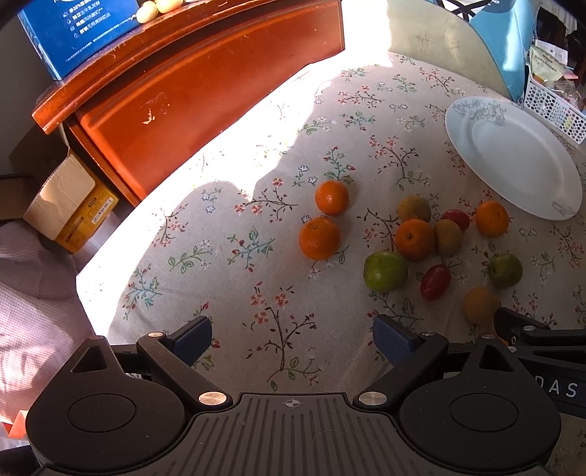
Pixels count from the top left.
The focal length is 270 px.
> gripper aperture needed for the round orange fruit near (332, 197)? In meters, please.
~0.028 meters
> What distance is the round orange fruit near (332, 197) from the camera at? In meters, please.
~0.219 meters
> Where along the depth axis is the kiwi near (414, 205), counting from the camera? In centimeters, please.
~20.3 centimeters
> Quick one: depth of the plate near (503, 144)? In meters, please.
~0.241 meters
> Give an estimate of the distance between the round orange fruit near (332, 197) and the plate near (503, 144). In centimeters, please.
~24.2 centimeters
